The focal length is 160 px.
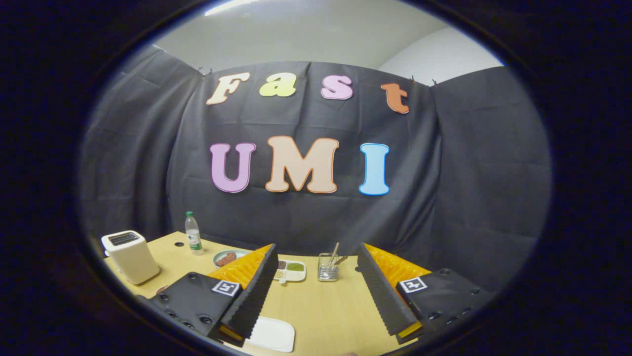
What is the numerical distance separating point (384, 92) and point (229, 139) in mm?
1005

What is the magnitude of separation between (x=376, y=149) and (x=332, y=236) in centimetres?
58.0

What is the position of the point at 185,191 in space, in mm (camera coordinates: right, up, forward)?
(-834, -51, 745)

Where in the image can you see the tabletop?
(321, 306)

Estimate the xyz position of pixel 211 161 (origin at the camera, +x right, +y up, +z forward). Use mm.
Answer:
(-620, 150, 763)

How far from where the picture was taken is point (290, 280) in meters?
0.467

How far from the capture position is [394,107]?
2.729 feet

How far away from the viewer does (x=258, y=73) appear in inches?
30.87

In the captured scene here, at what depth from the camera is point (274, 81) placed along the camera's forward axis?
793 mm

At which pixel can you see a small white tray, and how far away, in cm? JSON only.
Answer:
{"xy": [291, 271], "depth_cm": 52.7}

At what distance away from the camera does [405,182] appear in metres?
0.809

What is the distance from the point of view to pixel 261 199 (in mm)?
784

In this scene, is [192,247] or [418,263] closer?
[192,247]

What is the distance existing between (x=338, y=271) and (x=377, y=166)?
61.6 centimetres

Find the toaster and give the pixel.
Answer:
(130, 256)

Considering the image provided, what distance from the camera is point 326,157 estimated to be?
801 mm

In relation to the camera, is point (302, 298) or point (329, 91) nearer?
point (302, 298)

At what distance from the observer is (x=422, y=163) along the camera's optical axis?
0.787 m

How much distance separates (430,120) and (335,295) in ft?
3.835
